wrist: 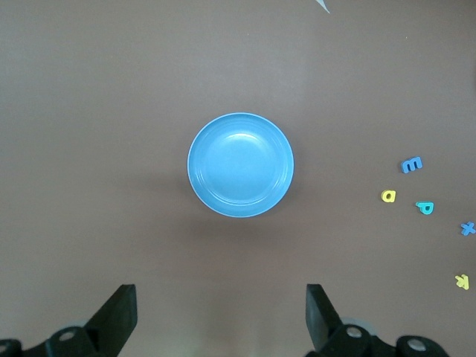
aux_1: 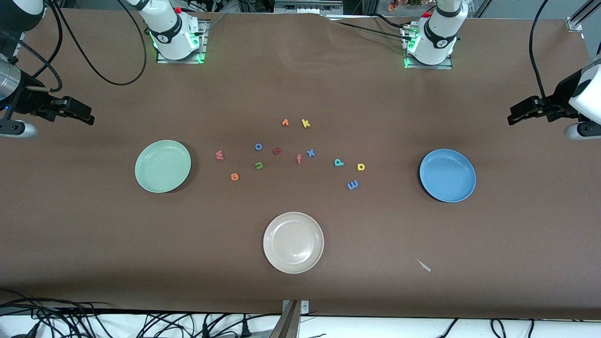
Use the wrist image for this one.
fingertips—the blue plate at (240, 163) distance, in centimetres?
39.7
